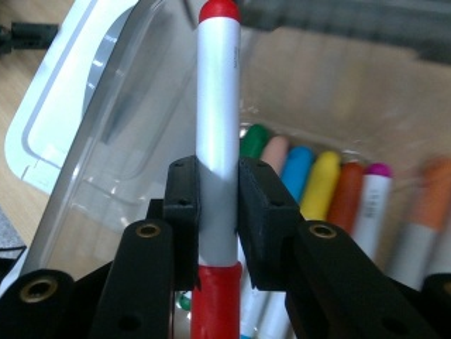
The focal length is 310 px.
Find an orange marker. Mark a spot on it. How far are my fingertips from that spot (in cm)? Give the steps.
Where the fingertips would meet: pixel (211, 187), depth ≈ 11.2 cm
Orange marker: pixel (341, 215), depth ≈ 19.2 cm
Ahead = object depth - fingertip depth = 19.2 - 11.2 = 8.0 cm
Right of the fingertips ≈ 8.9 cm
Down from the fingertips ≈ 2.3 cm
Total distance = √(ahead² + right² + down²) = √(8.0² + 8.9² + 2.3²) = 12.2 cm
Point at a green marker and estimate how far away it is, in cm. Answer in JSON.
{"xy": [254, 140], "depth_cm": 21.1}
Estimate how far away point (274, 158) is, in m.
0.207
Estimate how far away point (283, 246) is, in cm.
7.6
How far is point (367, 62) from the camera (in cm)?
13.7
